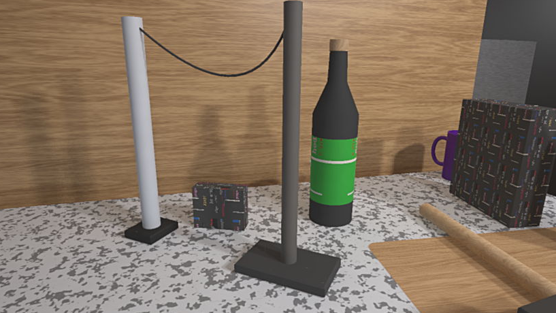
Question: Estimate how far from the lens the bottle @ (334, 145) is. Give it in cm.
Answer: 53.6

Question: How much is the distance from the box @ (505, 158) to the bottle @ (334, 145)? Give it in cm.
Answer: 30.1

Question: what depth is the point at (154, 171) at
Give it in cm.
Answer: 51.9

